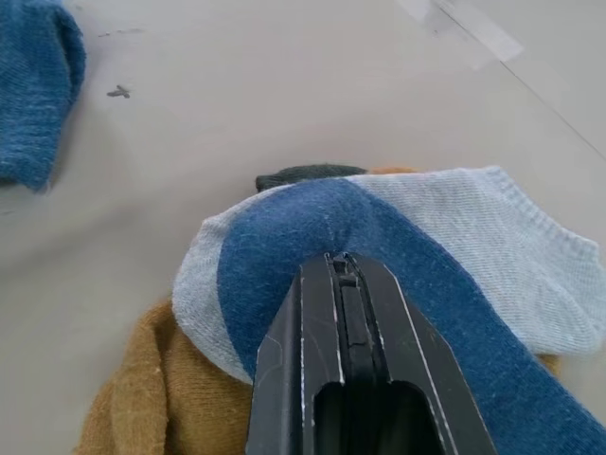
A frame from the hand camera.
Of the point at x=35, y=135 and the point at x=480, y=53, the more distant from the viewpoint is the point at x=480, y=53.
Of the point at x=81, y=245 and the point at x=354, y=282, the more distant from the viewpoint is the point at x=81, y=245.
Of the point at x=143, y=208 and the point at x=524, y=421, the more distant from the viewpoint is the point at x=143, y=208.
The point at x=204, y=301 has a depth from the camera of 0.097 m.
